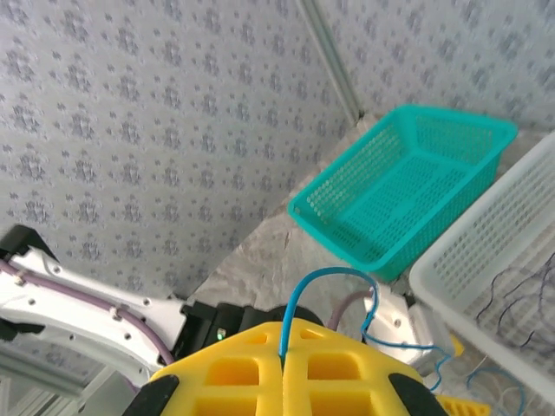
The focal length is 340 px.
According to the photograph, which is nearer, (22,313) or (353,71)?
(22,313)

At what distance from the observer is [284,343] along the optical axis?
75mm

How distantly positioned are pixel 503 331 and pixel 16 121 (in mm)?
829

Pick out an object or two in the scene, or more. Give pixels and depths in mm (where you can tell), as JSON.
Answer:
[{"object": "teal basket", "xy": [408, 191], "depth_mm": 687}, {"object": "blue cable", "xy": [299, 290]}]

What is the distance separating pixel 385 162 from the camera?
743 millimetres

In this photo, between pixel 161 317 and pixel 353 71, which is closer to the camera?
pixel 161 317

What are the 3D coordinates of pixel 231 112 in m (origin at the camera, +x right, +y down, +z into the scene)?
(-0.111, -0.228, 0.803)

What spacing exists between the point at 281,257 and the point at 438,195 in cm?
34.3

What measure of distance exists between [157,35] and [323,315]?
24.63 inches

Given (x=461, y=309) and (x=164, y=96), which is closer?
(x=461, y=309)

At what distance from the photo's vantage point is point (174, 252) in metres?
0.83

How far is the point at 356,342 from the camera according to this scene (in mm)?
76

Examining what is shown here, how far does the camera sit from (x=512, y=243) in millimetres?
505

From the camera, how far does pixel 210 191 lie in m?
0.83

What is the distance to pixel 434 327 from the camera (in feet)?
0.89

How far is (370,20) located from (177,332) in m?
0.75

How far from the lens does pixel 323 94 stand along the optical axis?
941 millimetres

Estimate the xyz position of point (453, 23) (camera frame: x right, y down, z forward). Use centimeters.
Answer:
(32.5, -34.2, 62.1)
